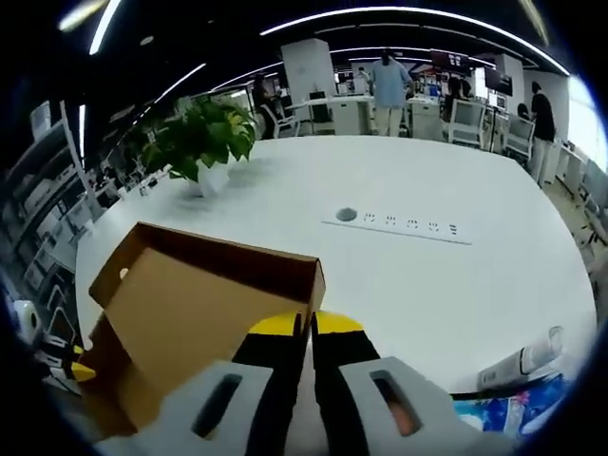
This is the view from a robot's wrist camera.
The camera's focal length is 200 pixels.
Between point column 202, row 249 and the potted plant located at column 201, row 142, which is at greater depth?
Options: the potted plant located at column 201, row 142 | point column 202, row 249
the potted plant located at column 201, row 142
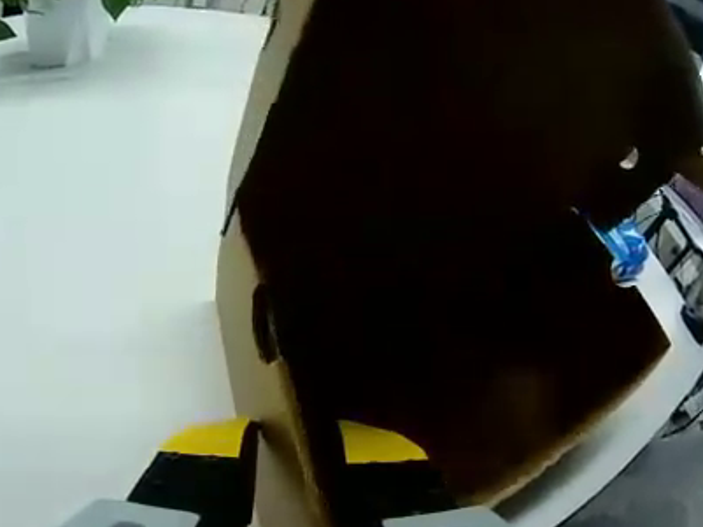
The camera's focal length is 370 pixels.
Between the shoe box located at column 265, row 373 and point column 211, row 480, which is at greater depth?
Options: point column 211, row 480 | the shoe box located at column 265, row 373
the shoe box located at column 265, row 373
